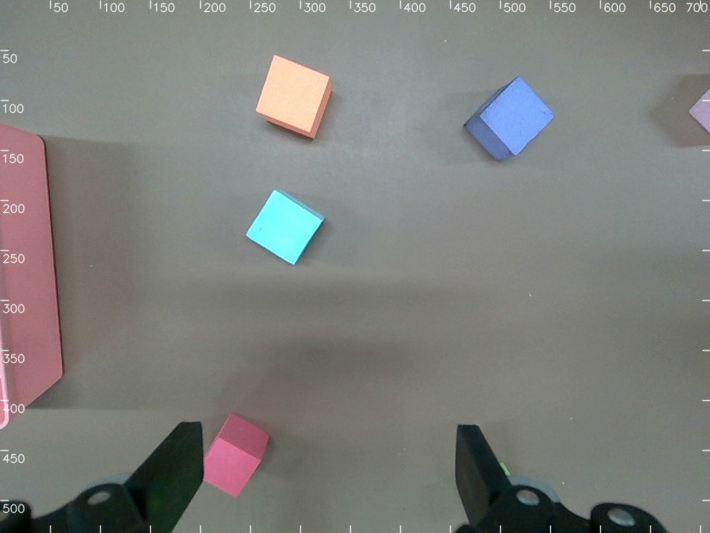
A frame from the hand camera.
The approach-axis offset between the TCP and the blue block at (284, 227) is 30.9 centimeters.
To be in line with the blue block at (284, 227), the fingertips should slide 7.0 centimeters left.
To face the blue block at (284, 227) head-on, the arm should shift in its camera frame up.
